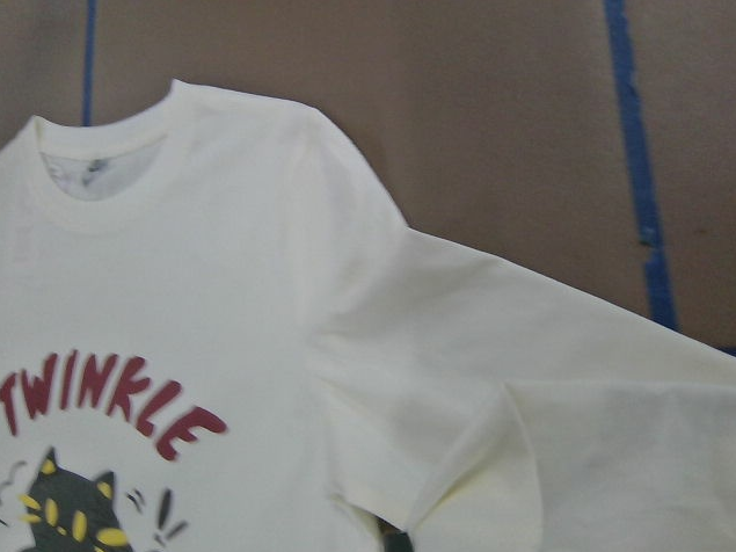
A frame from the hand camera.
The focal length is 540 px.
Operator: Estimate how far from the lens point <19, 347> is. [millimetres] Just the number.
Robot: 435
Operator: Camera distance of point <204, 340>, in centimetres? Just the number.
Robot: 35.4
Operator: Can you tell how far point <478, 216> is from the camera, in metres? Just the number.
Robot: 0.293
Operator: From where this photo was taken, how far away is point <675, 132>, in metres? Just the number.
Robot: 0.257
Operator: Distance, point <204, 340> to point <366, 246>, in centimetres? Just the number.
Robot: 12.8
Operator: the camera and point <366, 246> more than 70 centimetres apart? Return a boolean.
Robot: false
